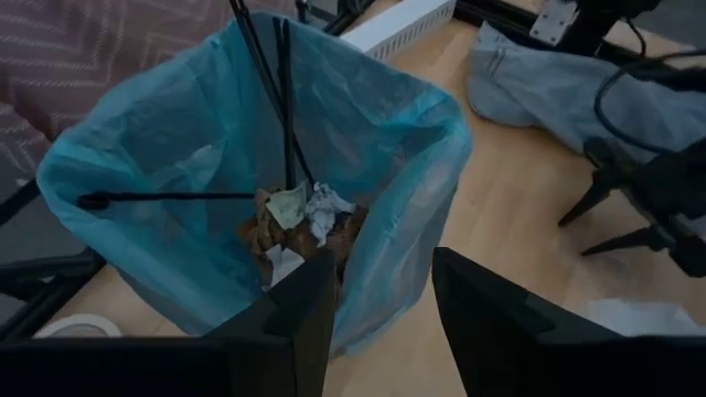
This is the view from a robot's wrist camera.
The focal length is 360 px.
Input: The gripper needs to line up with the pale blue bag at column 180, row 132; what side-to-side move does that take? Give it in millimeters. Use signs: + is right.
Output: -134
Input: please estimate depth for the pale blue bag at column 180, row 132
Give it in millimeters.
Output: 249
